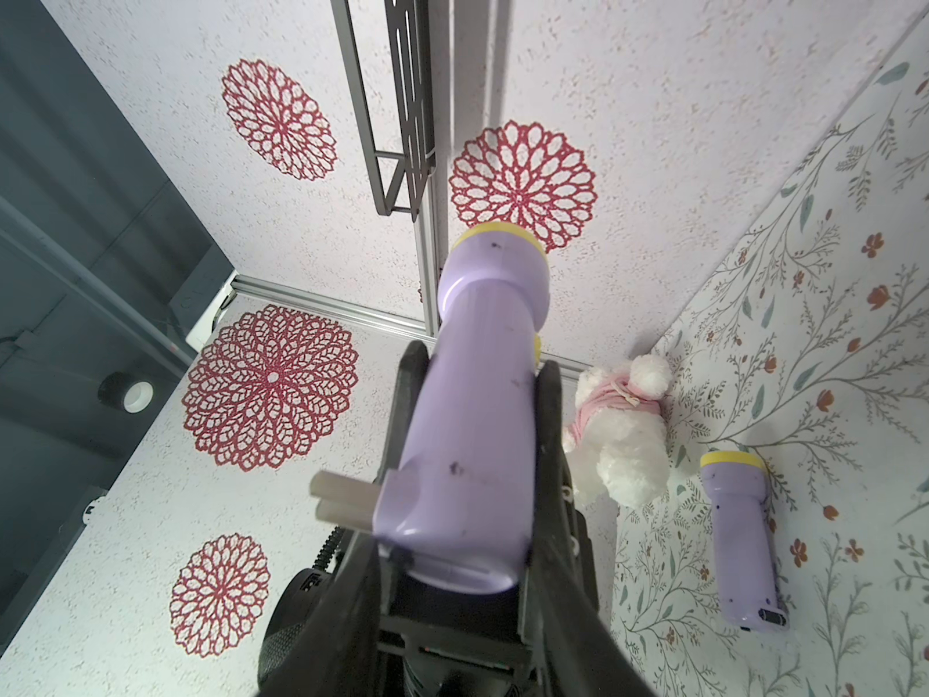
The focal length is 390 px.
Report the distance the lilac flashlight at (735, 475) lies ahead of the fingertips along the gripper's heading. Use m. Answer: Roughly 0.185 metres ahead of the tips.
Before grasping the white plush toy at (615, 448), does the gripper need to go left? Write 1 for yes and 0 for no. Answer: 0
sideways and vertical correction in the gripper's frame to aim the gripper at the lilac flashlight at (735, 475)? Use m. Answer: It's 0.234 metres to the right and 0.151 metres down.
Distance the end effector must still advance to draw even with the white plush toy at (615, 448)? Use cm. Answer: 28.6 centimetres in the pointing direction.
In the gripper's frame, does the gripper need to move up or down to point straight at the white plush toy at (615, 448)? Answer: In the gripper frame, the vertical direction toward the white plush toy at (615, 448) is down.
